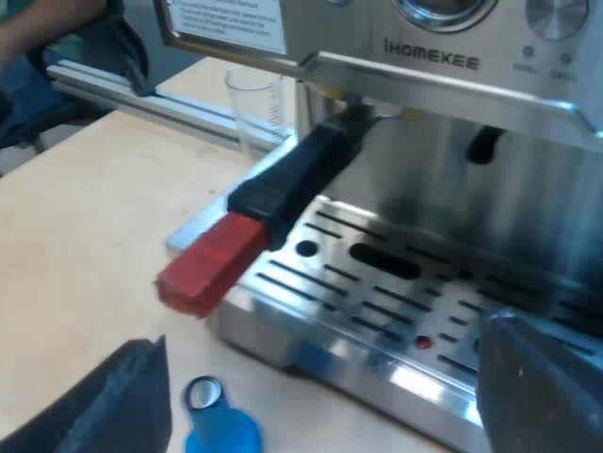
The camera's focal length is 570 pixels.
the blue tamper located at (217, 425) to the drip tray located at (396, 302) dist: 14 centimeters.
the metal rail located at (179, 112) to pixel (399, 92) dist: 46 centimeters.
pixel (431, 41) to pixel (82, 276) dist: 39 centimeters.
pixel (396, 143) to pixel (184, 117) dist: 34 centimeters.
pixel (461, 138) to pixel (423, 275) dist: 10 centimeters.
